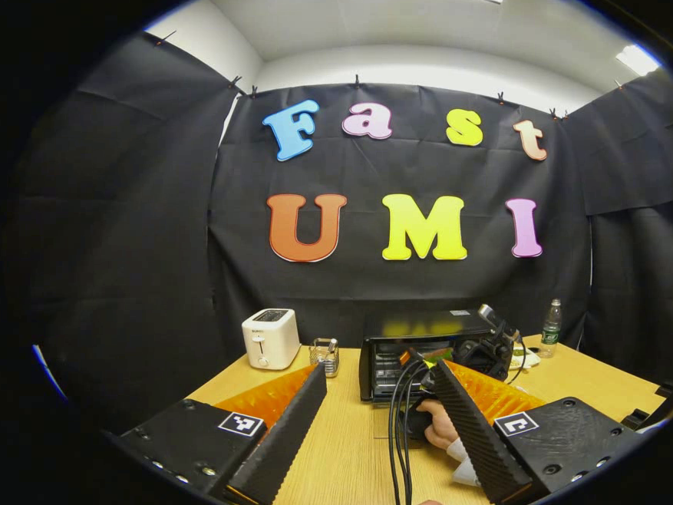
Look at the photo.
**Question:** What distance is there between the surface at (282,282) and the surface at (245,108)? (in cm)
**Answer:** 93.1 centimetres.

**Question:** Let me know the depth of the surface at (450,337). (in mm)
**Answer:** 402 millimetres.

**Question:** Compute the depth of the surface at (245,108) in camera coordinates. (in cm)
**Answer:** 92.2 centimetres.

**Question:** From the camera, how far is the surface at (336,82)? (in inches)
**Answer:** 37.2 inches.

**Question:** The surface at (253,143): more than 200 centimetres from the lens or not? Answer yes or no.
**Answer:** No.

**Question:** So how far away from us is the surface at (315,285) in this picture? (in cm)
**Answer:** 89.7 centimetres.

